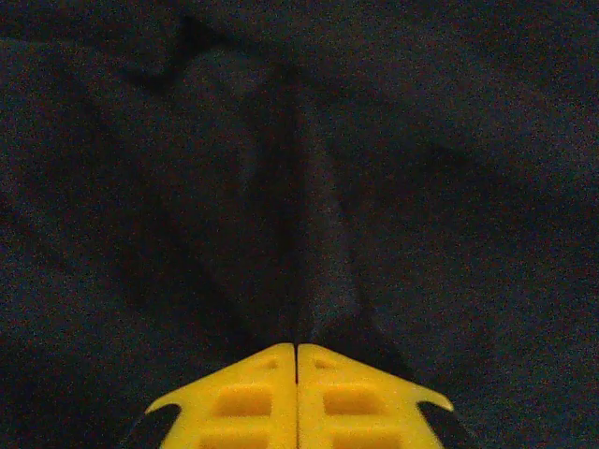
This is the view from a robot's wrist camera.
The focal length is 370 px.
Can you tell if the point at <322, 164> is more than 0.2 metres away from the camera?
no

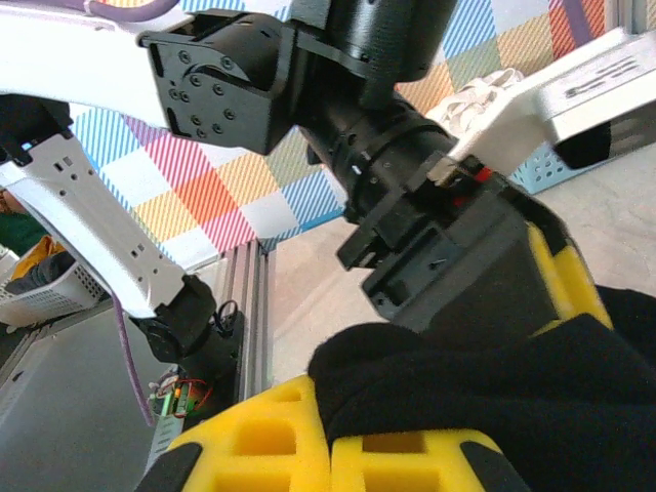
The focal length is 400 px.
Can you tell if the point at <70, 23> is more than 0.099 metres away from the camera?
yes

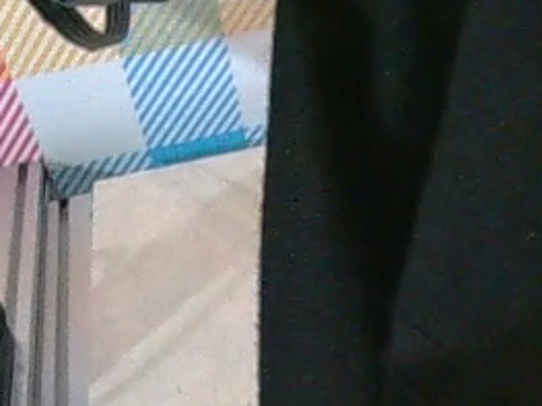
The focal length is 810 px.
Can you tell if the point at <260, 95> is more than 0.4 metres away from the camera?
yes

